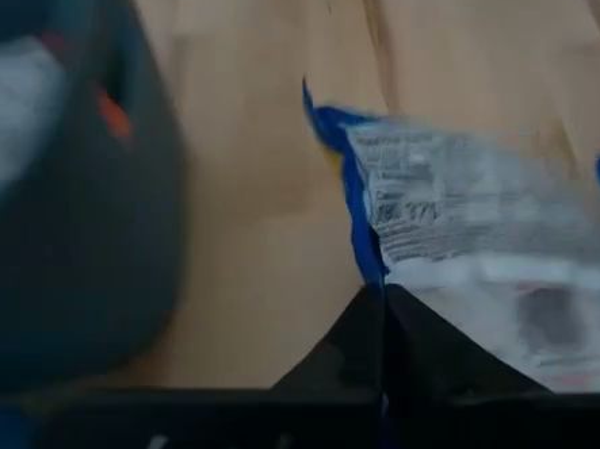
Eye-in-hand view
Operator: Pixel (x=589, y=173) or pixel (x=489, y=60), farther from camera?
Robot: pixel (x=489, y=60)
Operator: I want the one farther from the camera, pixel (x=29, y=257) or pixel (x=560, y=93).
Robot: pixel (x=560, y=93)
Operator: Find how much deeper pixel (x=454, y=96) is than pixel (x=477, y=359) in this image. Measure in millimeters. Digits only.
Robot: 192
Operator: At what distance from the camera does pixel (x=113, y=398) appear, in millimeters? Digits only.
Robot: 37
Operator: How far is pixel (x=560, y=93) away from pixel (x=29, y=257), in millimeters? Digits only.
Robot: 272
